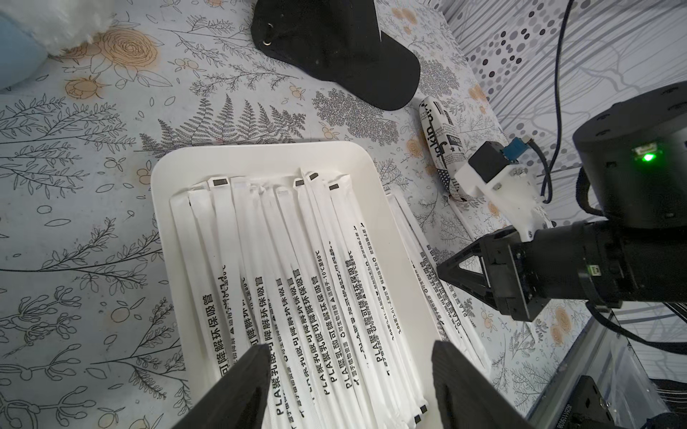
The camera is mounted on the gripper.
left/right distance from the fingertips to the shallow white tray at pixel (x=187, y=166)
left: 119 millimeters
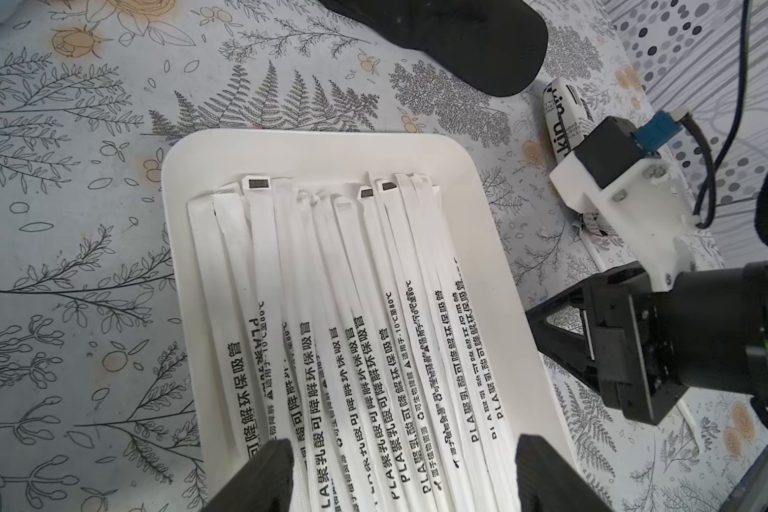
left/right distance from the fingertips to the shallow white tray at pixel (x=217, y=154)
left: 94 millimeters
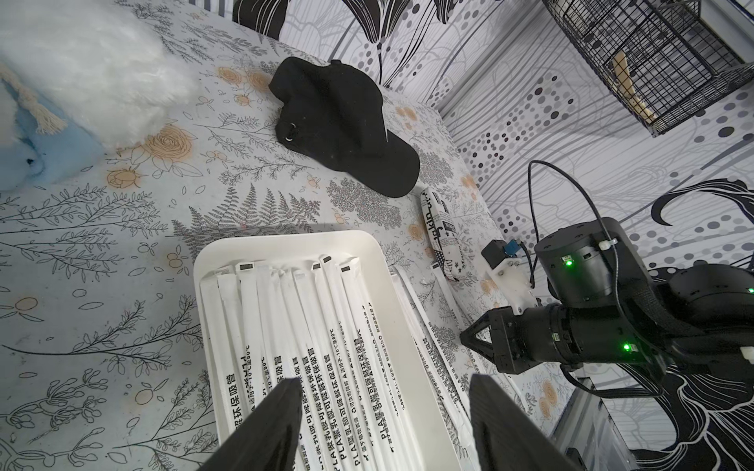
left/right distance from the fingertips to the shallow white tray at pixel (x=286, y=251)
left: 95 millimeters
